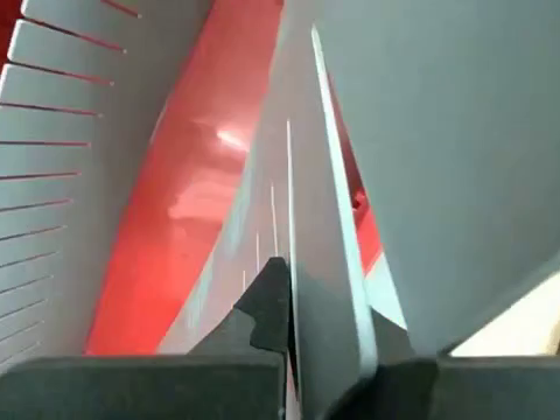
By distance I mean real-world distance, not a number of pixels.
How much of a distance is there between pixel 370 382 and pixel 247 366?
0.025 meters

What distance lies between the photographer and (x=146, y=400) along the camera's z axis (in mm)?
36

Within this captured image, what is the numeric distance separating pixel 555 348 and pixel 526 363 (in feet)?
1.352

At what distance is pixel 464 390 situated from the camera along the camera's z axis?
0.123 ft

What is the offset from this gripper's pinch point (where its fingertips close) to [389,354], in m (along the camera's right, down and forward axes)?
(0.012, 0.003, -0.051)

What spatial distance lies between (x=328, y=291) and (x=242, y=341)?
0.067 feet

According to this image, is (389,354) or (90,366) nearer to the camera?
(90,366)

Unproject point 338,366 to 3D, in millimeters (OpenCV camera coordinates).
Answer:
(10, 26, 64)

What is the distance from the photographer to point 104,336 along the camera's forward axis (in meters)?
0.406

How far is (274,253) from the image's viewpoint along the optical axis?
0.375 feet

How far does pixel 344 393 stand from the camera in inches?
2.41

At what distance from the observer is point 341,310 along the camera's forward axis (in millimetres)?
68

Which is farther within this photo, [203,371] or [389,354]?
[389,354]

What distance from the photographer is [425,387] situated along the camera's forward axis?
0.128 ft

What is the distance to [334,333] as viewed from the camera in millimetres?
68

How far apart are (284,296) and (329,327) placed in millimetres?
14

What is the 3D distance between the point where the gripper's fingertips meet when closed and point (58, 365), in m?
0.080

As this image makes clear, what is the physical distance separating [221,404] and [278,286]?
2.00 inches

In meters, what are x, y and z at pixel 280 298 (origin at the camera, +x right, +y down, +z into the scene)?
(0.000, 0.019, 0.081)

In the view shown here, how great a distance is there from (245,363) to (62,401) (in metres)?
0.018

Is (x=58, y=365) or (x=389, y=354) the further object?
(x=389, y=354)

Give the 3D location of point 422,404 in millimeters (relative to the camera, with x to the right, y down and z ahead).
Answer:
(15, 20, 40)

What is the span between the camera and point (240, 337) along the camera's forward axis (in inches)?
2.49
